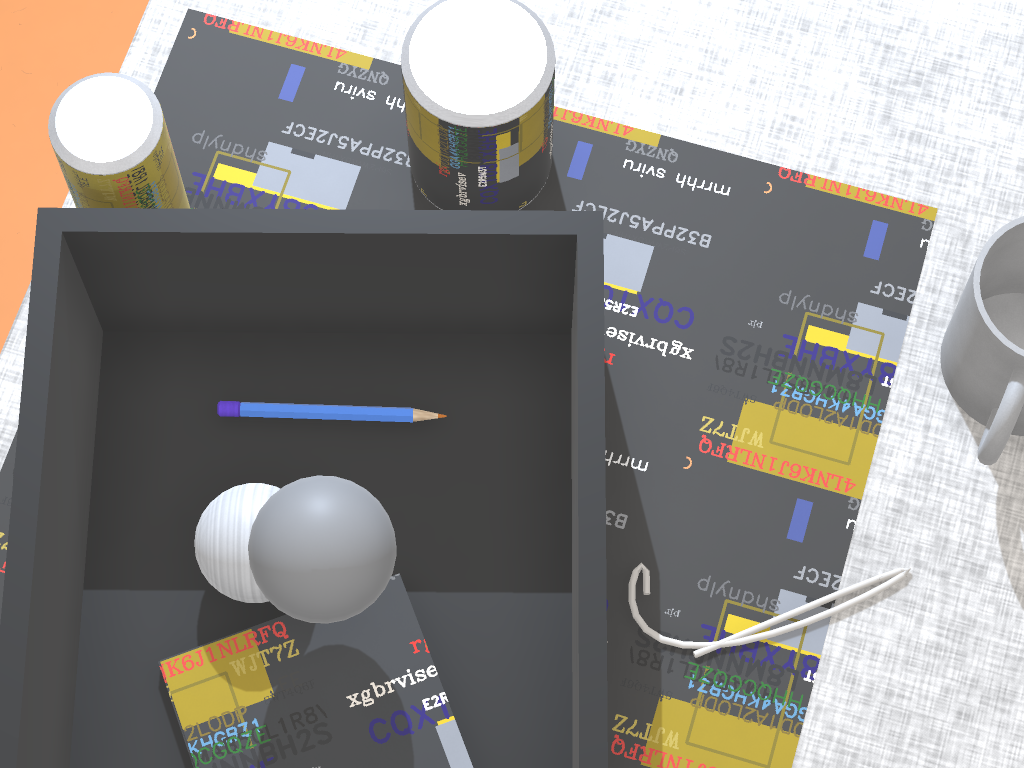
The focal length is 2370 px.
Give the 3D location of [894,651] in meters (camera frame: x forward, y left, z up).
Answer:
(1.134, -0.183, -0.128)

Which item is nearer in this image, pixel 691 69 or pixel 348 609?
pixel 348 609

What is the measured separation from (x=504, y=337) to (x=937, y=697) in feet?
0.908

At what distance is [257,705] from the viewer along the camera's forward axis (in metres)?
1.110

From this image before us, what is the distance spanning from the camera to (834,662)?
1.132 m

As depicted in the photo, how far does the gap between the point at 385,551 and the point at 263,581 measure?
0.056m

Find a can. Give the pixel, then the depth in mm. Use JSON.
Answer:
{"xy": [479, 103], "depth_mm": 1119}

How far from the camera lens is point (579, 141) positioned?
1.235 metres

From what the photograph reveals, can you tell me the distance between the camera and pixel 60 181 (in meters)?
1.966

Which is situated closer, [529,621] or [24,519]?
[24,519]

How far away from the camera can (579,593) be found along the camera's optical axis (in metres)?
1.019

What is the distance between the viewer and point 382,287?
1139 mm

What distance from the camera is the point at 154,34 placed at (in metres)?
1.259

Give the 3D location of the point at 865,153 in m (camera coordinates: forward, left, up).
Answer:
(1.233, -0.184, 0.120)

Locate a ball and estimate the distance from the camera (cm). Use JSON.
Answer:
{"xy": [322, 549], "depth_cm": 103.8}

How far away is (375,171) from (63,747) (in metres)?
0.338

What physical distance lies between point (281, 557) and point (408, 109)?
242 mm

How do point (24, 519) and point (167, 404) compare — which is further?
point (167, 404)

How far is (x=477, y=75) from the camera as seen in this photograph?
1125mm
